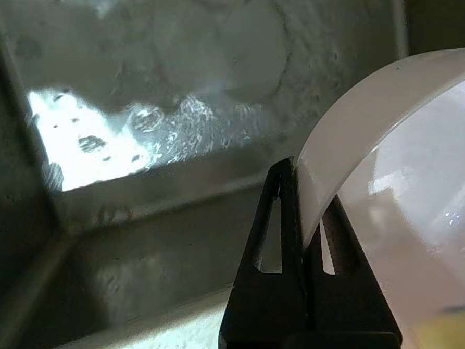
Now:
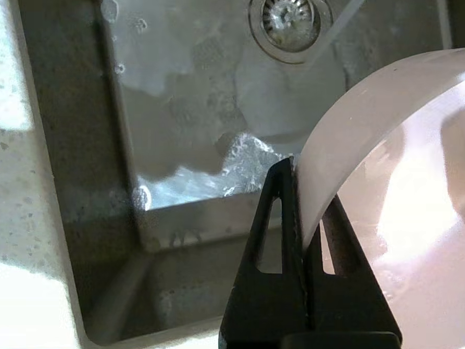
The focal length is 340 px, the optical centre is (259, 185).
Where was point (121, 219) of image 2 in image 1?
[31, 203]
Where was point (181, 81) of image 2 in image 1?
[88, 31]
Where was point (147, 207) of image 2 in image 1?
[64, 186]
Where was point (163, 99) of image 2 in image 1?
[67, 55]
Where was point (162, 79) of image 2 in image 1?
[63, 30]
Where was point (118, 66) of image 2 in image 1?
[1, 14]
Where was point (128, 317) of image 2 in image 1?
[29, 331]
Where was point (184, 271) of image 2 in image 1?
[109, 258]
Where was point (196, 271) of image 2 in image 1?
[122, 257]
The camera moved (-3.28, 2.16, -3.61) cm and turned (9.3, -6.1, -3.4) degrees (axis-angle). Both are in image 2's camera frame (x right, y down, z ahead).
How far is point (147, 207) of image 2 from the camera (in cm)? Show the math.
Match in image 1: (64, 186)
Lens distortion: small
With the camera's turn undone = (64, 186) rotated by (-9.3, 6.1, 3.4) degrees = (106, 230)
Disparity in x = 106 − 147 = -41 px
Pixels from centre = 106 − 259 = -153 px
Depth = (focal length × move right − pixels from centre × move ahead) / disparity = (340 × (-3.28) − (-153) × (-3.61)) / (-41) = (-1115.2 − 552.33) / (-41) = -1667.53 / (-41) = 40.7 cm
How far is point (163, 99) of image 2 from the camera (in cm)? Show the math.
Match in image 1: (67, 55)
Lens distortion: small
With the camera's turn undone = (67, 55) rotated by (-9.3, 6.1, 3.4) degrees = (125, 111)
Disparity in x = 125 − 163 = -38 px
Pixels from centre = 125 − 259 = -134 px
Depth = (focal length × move right − pixels from centre × move ahead) / disparity = (340 × (-3.28) − (-134) × (-3.61)) / (-38) = (-1115.2 − 483.74) / (-38) = -1598.94 / (-38) = 42.1 cm
